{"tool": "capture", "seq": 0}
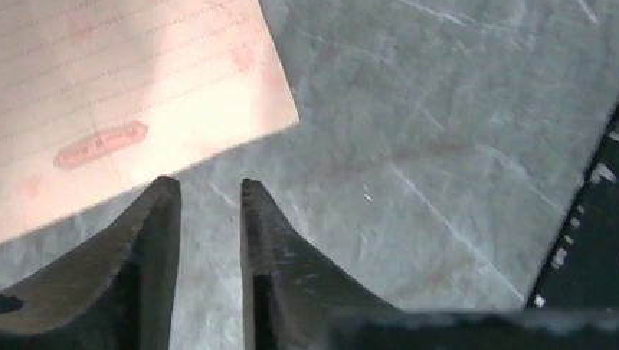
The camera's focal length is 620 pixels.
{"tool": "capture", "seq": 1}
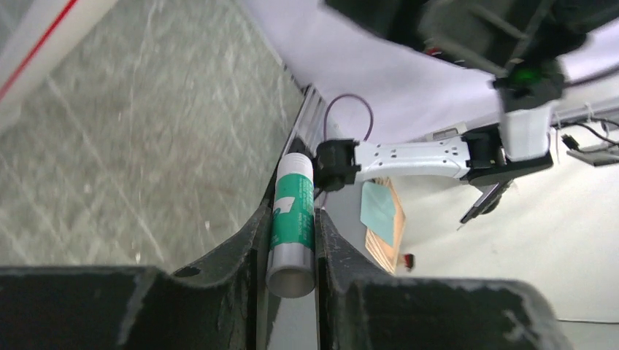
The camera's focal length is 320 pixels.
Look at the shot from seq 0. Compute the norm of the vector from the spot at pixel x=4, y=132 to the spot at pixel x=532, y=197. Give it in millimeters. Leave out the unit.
210

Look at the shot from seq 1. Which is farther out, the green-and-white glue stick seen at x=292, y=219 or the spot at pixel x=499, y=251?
spot at pixel x=499, y=251

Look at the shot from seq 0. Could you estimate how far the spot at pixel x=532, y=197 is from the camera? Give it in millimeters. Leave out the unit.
273

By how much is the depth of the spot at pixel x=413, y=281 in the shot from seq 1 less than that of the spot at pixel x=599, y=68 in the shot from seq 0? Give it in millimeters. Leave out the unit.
233

